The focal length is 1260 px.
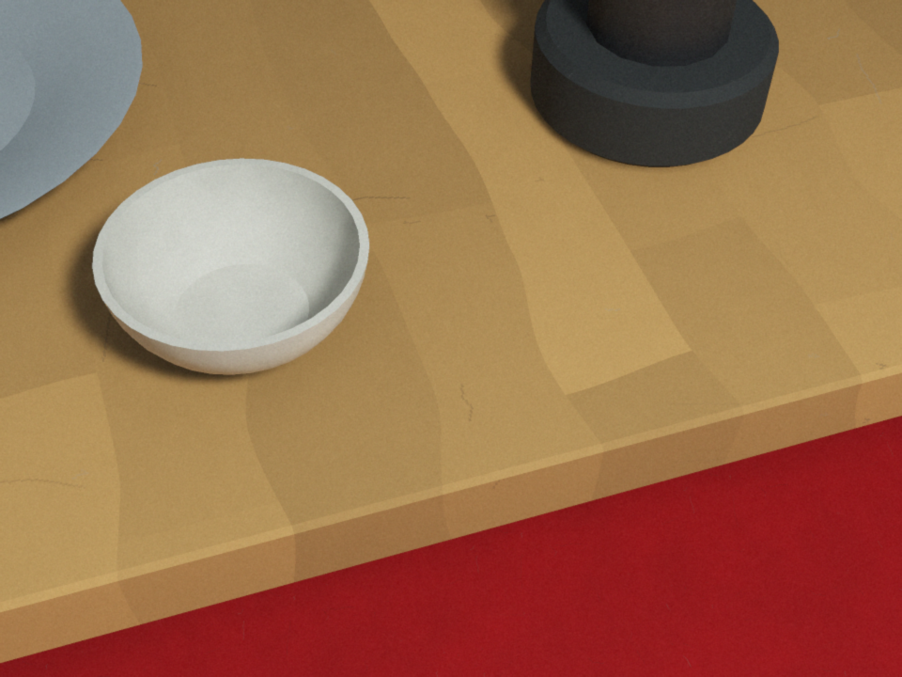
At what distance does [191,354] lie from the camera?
1.221 feet

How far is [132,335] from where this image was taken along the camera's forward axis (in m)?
0.381

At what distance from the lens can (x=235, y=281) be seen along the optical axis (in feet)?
1.407

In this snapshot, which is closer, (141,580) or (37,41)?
(141,580)

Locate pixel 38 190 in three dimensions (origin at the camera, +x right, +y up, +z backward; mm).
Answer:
(-144, 52, -439)

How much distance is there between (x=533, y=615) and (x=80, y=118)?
71.8 cm

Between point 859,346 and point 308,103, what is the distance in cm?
23.0

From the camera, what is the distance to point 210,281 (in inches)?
16.88

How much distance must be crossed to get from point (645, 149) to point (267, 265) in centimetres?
14.7

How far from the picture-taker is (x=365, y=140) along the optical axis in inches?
19.14

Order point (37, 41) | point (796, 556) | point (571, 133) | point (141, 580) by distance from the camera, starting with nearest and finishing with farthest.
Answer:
point (141, 580) → point (571, 133) → point (37, 41) → point (796, 556)

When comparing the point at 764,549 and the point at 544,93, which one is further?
the point at 764,549

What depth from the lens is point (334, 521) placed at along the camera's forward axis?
0.372 m

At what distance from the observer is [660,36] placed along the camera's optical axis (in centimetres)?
45.3

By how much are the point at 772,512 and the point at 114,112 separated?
2.757 feet

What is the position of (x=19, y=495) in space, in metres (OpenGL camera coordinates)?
(-0.128, -0.046, -0.374)

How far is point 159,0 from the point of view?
54.6 cm
